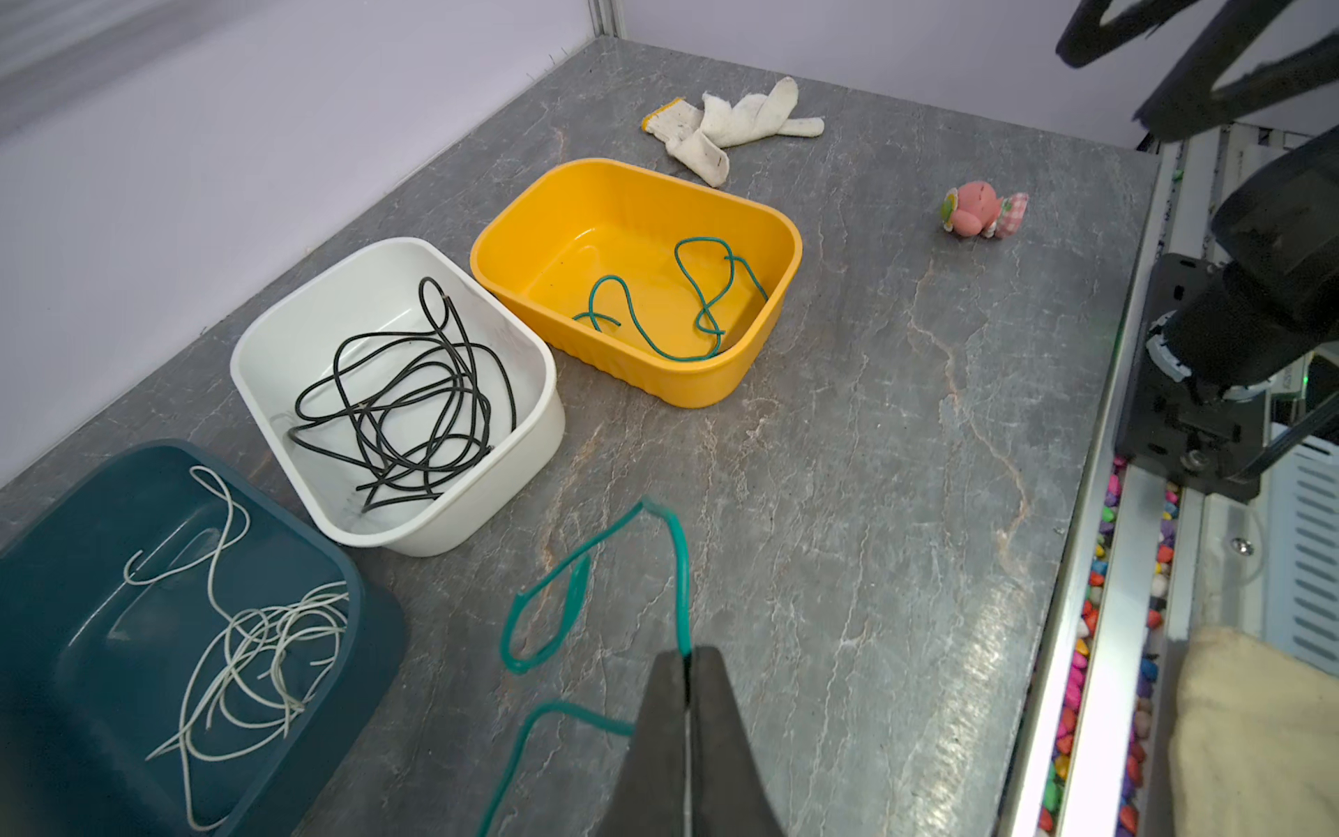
For someone behind the camera facing the same way, is the pink toy on their left-hand side?
a. no b. yes
=> a.
Measured horizontally, which side edge of the photo is a longer distance from the pink toy: left or right?
a. right b. left
=> b.
